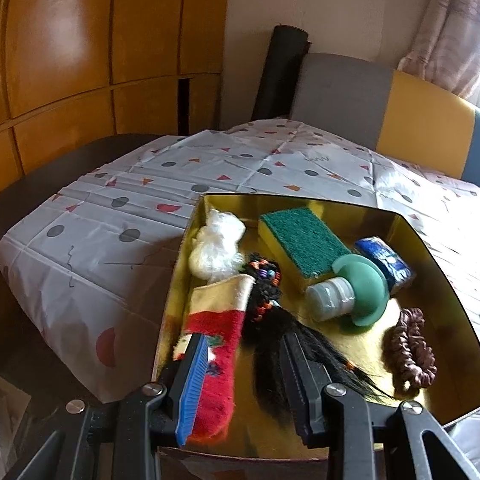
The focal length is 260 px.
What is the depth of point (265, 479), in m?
0.146
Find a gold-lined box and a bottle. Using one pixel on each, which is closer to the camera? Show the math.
Gold-lined box: at (457, 313), depth ≈ 19.7 cm
Bottle: at (351, 293), depth ≈ 22.1 cm
Comparison: 19.7 < 22.1
Answer: gold-lined box
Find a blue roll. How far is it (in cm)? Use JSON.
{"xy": [384, 260], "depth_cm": 26.5}
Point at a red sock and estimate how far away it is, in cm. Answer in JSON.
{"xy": [217, 368], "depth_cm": 16.6}
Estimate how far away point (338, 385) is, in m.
0.077
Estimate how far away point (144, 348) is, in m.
0.208
